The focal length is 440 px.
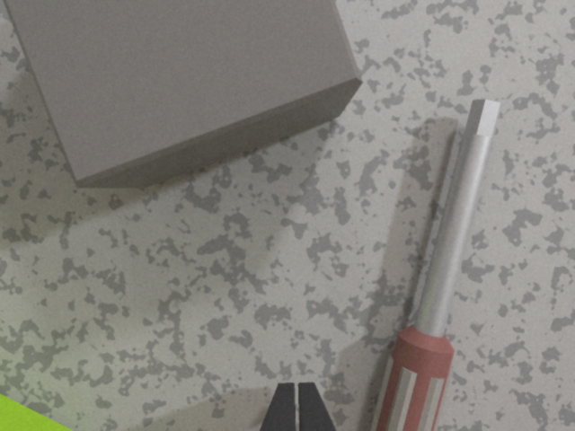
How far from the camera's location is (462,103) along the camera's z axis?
12.9 centimetres

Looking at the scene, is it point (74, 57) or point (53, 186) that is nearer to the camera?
point (74, 57)

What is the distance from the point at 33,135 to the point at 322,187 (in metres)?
0.087

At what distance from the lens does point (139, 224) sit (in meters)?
0.131

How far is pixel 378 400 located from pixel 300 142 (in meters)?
0.078

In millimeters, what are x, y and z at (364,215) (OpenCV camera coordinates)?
(23, 0, 131)

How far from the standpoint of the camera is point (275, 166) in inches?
5.12

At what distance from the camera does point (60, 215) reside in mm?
131

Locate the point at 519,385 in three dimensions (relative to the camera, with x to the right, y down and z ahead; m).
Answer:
(0.071, 0.052, 0.134)

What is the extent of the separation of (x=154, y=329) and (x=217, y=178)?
5.0cm

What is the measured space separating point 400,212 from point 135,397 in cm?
9.9

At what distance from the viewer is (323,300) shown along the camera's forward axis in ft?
0.435

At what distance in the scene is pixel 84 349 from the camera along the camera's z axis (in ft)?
0.439

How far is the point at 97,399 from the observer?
135 millimetres

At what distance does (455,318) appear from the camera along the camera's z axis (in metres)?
0.133

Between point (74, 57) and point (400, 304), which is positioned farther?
point (400, 304)
